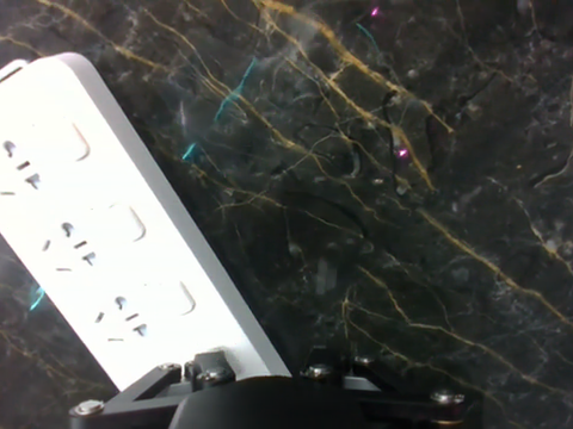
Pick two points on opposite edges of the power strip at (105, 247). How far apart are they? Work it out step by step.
True size ≈ 7.5 cm
Endpoints: (43, 288), (178, 200)
Size in pixels = √((178 - 43)² + (288 - 200)²) = 161 px
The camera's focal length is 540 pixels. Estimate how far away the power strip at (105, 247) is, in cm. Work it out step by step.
Distance = focal length × true size / size in pixels = 540 × 7.5 / 161 = 25.2 cm
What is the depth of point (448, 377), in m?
0.287
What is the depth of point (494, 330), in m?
0.275
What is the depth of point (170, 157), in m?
0.258
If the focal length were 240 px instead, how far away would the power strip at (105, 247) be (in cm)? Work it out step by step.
Distance = focal length × true size / size in pixels = 240 × 7.5 / 161 = 11.2 cm
